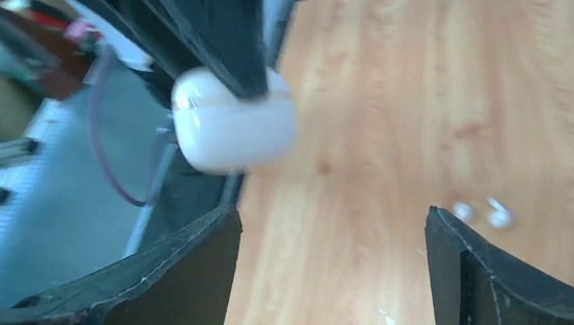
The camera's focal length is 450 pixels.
The distance from the camera to the point at column 502, row 143 minus the distance to the point at column 538, row 228 comes out to 6cm.
The point at column 465, row 204 appears at a camera distance of 41cm.
Of the point at column 194, row 49 and the point at column 454, row 232, the shallower in depth is the point at column 454, row 232.
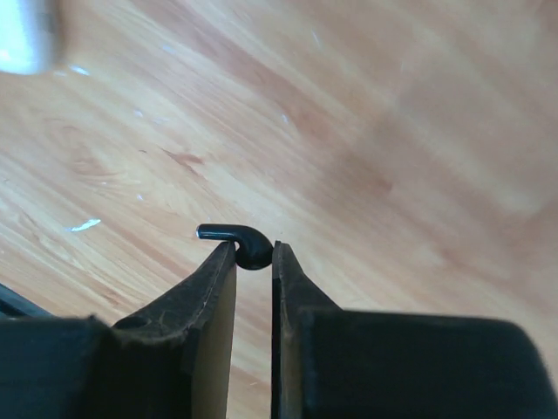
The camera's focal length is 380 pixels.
The point at column 259, row 205 appears at a camera distance of 22cm.
Of the point at column 502, row 114 and the point at column 21, row 139, the shallower in depth is the point at column 502, row 114.
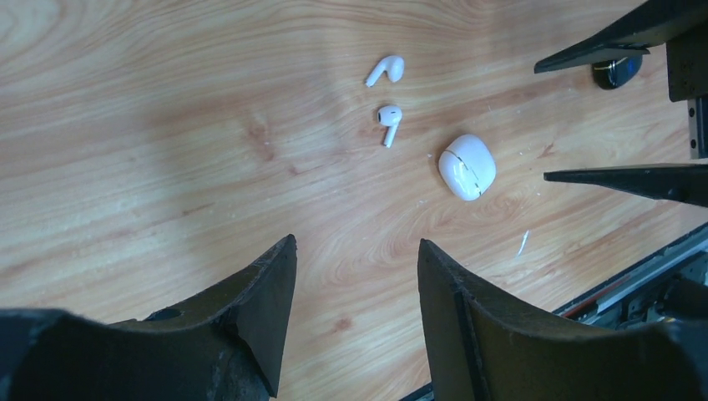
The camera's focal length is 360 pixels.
The point at column 558, row 215 appears at a camera distance of 40cm.
Of the point at column 244, row 246 and the point at column 109, row 240, the shallower in depth is the point at column 109, row 240.
